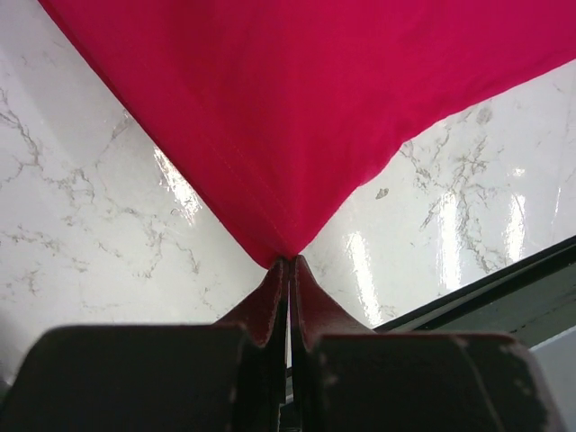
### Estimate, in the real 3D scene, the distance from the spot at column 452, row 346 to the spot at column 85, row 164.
roughly 8.3in

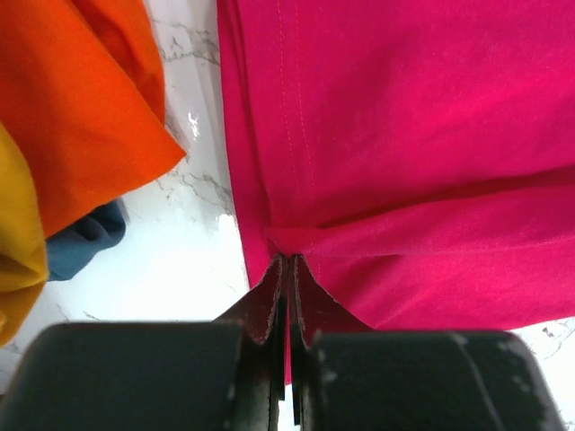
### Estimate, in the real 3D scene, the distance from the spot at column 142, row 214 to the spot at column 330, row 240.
roughly 3.4in

